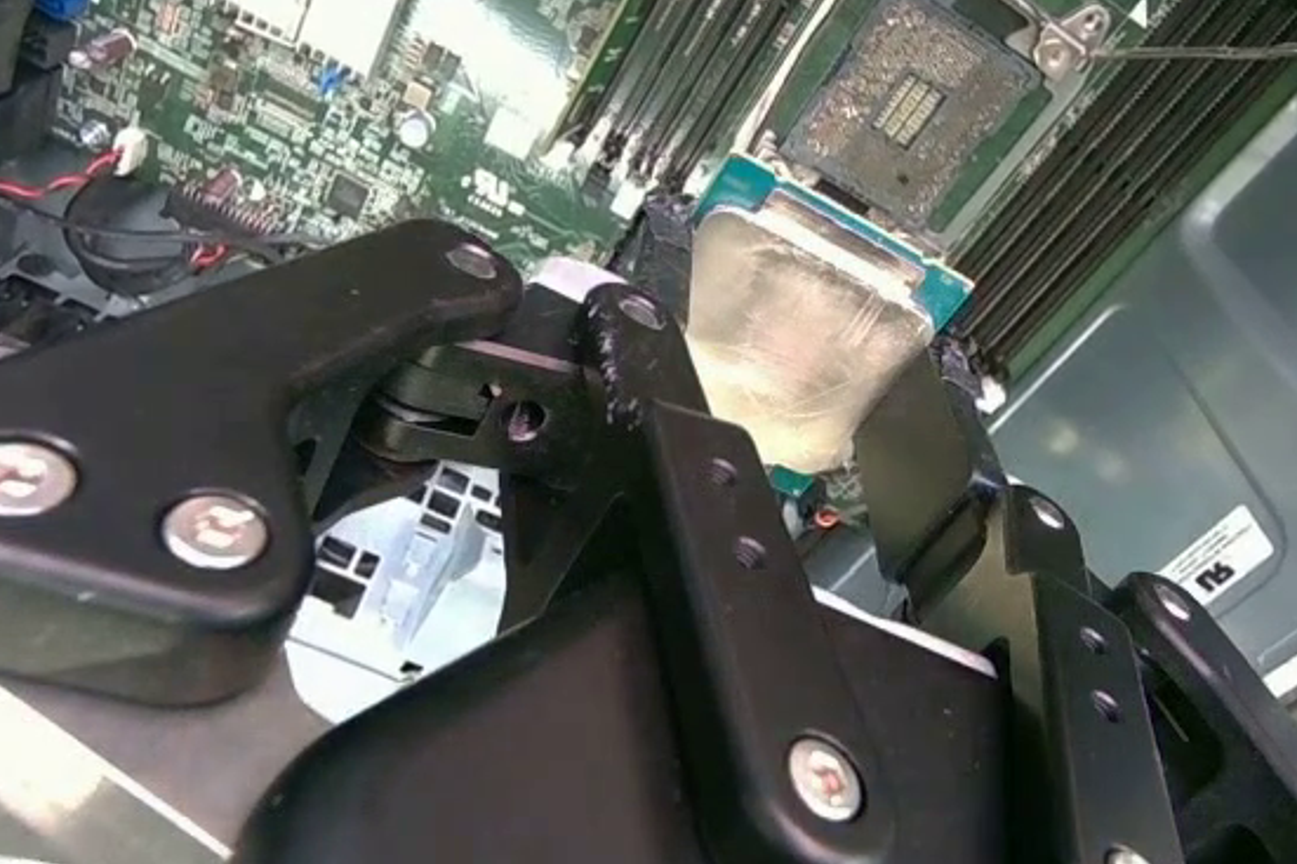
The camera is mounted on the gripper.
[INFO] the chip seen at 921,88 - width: 4.7 cm
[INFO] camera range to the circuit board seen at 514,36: 26.1 cm
